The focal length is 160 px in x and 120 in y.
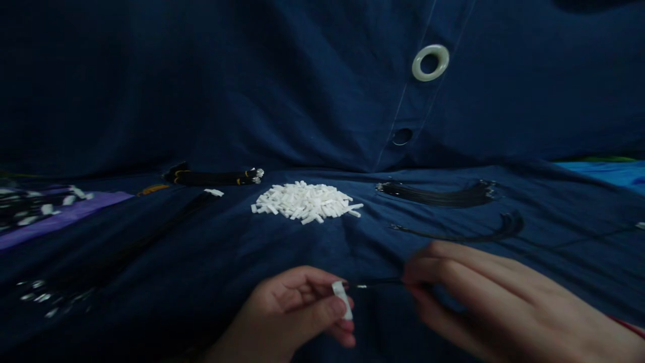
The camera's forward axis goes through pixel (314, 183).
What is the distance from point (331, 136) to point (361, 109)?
0.095 m

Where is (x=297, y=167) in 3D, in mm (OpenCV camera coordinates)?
(-49, -61, 469)

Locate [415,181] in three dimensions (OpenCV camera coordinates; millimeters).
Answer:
(278, -5, 440)

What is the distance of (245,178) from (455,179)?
0.587 m

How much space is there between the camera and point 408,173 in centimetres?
47.4

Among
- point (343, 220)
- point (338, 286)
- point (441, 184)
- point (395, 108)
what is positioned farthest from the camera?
point (441, 184)

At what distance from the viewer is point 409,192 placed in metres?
0.396

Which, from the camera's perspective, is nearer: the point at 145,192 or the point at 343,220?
the point at 343,220

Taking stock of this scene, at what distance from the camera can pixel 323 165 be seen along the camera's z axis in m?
0.448

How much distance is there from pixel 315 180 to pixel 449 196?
333 millimetres

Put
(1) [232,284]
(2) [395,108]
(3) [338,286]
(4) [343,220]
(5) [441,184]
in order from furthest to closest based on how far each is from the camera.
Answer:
(5) [441,184] → (2) [395,108] → (4) [343,220] → (1) [232,284] → (3) [338,286]

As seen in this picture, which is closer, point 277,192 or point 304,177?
point 277,192

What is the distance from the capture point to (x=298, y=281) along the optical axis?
14.8 centimetres

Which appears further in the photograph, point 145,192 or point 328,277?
point 145,192

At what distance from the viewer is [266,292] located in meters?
0.142

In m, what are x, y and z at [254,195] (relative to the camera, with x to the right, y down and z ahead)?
(-0.146, 0.040, 0.392)

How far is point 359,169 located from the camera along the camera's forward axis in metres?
0.439

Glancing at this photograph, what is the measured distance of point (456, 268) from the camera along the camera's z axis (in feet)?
0.303

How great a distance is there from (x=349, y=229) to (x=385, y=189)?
7.77 inches

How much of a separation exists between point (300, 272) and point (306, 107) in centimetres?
38.6

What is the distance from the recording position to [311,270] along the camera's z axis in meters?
0.154

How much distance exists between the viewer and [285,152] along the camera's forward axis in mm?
425

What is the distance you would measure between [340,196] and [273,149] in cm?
23.9
